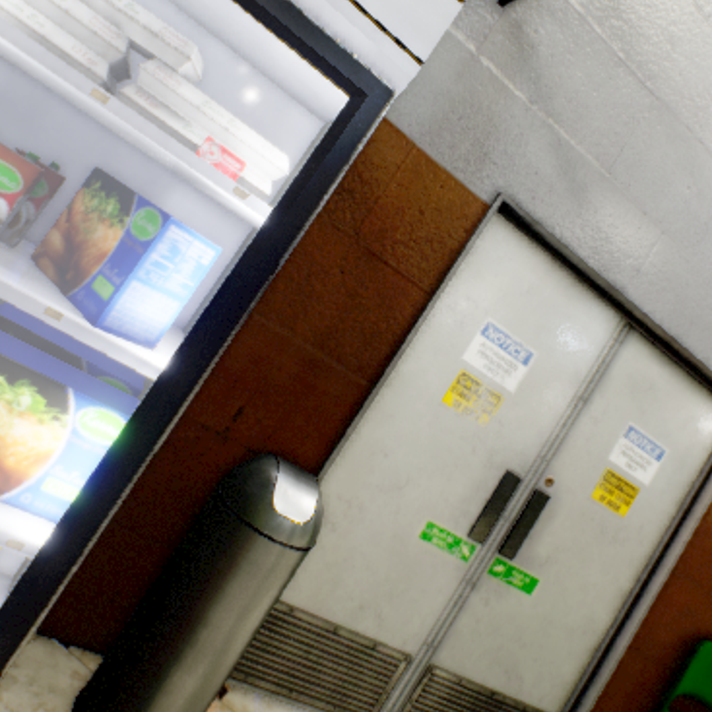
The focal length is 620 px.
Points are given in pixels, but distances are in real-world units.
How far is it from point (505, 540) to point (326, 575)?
0.87m

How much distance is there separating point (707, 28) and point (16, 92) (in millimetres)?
2827

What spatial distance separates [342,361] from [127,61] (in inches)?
53.2

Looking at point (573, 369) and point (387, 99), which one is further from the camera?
point (573, 369)

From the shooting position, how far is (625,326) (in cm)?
296

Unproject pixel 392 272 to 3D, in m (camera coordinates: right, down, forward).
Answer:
(0.15, -0.34, 2.45)

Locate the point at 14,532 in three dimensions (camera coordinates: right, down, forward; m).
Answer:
(-0.71, 0.36, 1.42)

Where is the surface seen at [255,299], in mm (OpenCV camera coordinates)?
(-220, -132, 1392)

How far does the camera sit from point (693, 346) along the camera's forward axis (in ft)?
9.89

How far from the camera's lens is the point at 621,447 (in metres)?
3.13

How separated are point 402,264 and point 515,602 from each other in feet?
5.91

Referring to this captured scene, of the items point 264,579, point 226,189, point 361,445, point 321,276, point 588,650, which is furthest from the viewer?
point 588,650

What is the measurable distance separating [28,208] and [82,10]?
0.50m

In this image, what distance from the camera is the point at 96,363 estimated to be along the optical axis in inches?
68.8

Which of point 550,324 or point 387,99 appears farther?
point 550,324

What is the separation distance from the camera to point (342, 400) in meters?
2.52

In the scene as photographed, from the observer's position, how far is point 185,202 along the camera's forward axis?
75.8 inches

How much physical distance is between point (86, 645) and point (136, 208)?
1.75 metres

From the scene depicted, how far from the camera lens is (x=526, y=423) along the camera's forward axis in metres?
2.92

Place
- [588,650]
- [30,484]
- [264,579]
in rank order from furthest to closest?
[588,650], [264,579], [30,484]

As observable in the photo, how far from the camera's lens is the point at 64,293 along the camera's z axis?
1484mm

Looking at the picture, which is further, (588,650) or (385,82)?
(588,650)

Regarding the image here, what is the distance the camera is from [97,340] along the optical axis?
1.36 metres
